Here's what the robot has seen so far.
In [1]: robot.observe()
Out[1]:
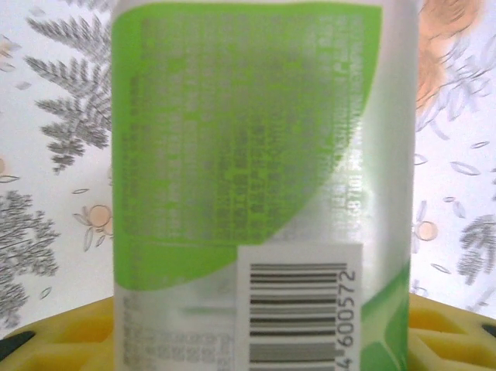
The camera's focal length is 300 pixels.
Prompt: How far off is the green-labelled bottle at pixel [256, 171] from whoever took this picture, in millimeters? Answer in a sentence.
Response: The camera sees the green-labelled bottle at pixel [256, 171] at a depth of 47 mm.

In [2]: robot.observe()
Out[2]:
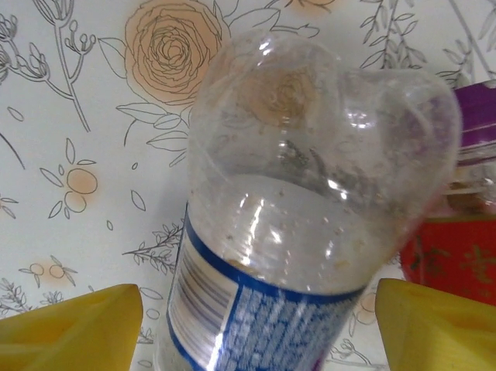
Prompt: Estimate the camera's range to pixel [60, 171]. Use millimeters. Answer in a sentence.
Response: From where the picture was taken, pixel [60, 171] is about 125 mm away.

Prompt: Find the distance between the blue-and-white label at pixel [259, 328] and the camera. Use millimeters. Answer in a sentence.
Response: The depth of the blue-and-white label at pixel [259, 328] is 73 mm.

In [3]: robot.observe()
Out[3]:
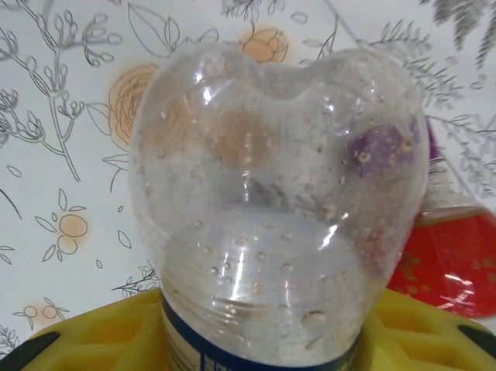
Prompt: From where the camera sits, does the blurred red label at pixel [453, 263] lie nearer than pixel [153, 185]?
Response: yes

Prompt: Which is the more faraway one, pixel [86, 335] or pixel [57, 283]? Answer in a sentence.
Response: Measured from the camera, the farther of pixel [86, 335] and pixel [57, 283] is pixel [57, 283].

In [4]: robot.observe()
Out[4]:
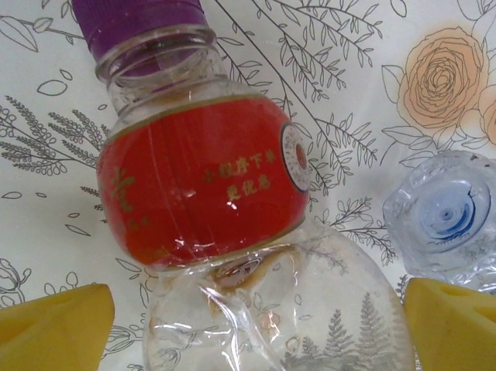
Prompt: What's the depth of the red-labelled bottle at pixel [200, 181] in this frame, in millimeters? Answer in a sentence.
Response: Along the camera's viewing axis, the red-labelled bottle at pixel [200, 181] is 61 mm out.

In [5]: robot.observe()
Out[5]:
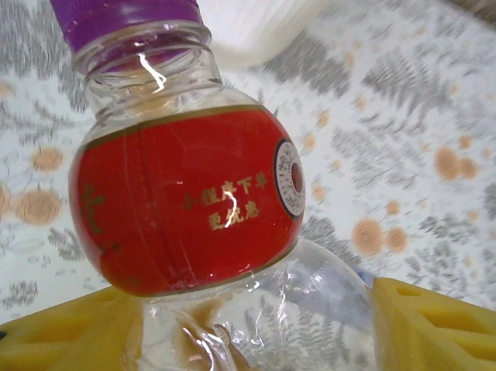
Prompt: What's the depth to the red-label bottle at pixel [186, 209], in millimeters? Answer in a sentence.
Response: From the viewpoint of this photo, the red-label bottle at pixel [186, 209] is 65 mm away.

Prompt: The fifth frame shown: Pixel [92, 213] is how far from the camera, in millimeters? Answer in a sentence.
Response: Seen from the camera, pixel [92, 213] lies at a depth of 69 mm.

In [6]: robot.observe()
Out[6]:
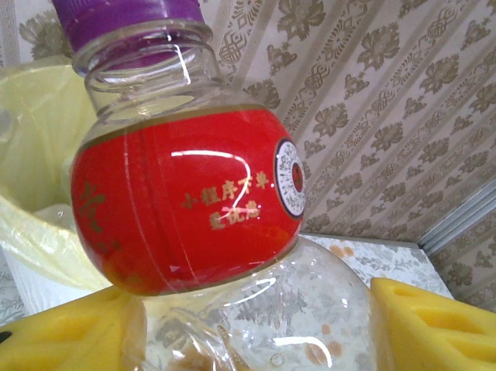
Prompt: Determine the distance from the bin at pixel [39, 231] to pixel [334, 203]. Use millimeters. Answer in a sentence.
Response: distance from the bin at pixel [39, 231] to pixel [334, 203] is roughly 620 mm

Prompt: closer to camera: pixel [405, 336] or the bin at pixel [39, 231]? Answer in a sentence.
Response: Measured from the camera, the closer of pixel [405, 336] and the bin at pixel [39, 231] is pixel [405, 336].

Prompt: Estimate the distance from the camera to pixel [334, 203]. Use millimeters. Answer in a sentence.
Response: Pixel [334, 203] has a depth from the camera of 716 mm.

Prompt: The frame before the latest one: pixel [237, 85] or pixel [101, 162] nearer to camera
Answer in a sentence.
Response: For pixel [237, 85] versus pixel [101, 162], closer to the camera is pixel [101, 162].

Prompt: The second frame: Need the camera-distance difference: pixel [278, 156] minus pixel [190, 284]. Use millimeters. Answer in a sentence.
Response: The depth of pixel [278, 156] minus the depth of pixel [190, 284] comes out to 36 mm.

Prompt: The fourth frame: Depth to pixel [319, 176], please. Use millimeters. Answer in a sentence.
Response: Judging by eye, pixel [319, 176] is 124 mm from the camera.

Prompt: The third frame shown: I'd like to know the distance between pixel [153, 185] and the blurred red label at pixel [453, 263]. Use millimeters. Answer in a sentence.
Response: The real-world distance between pixel [153, 185] and the blurred red label at pixel [453, 263] is approximately 116 mm.

